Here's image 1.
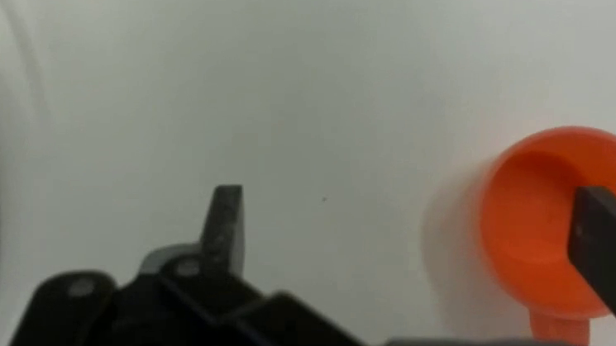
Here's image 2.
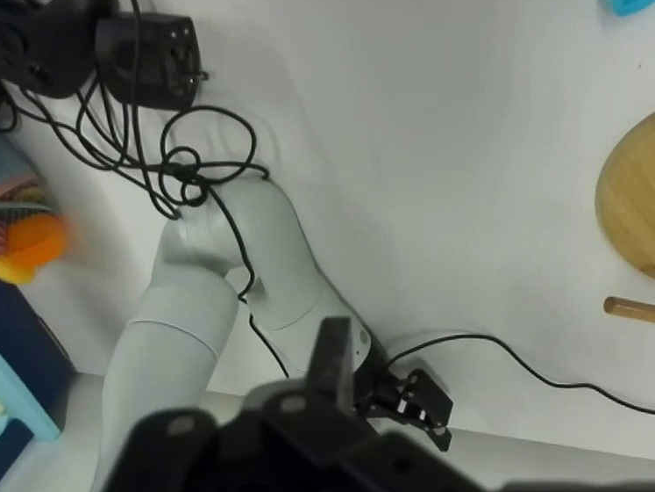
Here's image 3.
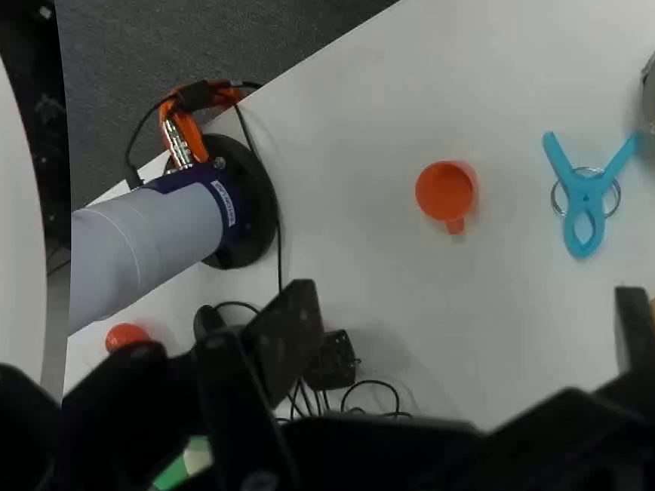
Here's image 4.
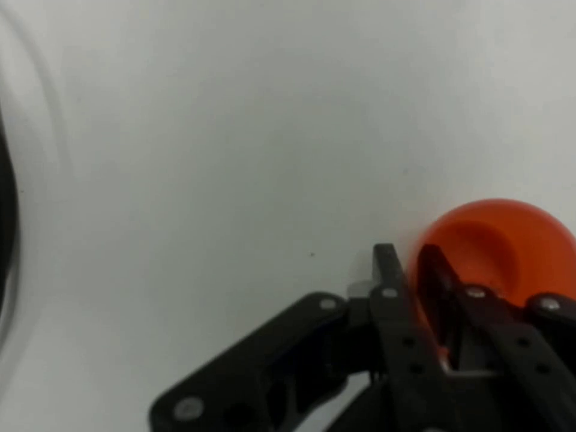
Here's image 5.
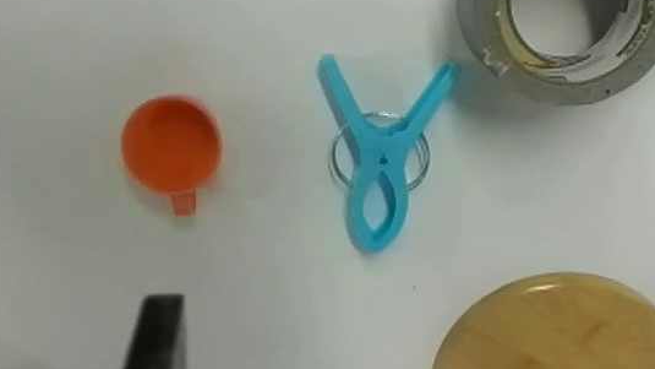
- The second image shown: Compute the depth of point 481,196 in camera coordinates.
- about 18.8 inches
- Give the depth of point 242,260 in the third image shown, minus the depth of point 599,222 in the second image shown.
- 4.9 inches
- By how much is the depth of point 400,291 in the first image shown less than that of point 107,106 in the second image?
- 12.2 inches
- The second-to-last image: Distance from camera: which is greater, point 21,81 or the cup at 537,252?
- point 21,81
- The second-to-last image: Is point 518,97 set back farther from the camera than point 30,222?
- nope
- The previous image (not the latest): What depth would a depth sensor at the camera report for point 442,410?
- about 2.9 inches
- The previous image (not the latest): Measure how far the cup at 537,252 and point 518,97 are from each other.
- about 2.4 inches
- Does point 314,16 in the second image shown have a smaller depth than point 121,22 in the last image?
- yep
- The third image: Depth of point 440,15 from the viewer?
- about 18.9 inches
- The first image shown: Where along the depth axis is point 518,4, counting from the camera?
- about 8.6 inches
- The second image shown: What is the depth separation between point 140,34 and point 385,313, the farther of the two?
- about 6.3 inches
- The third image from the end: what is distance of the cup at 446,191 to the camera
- about 20.3 inches
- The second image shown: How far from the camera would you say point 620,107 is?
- about 15.5 inches
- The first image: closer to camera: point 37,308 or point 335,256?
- point 37,308
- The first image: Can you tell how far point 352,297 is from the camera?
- about 9.2 inches
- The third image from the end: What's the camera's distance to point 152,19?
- about 49.2 inches
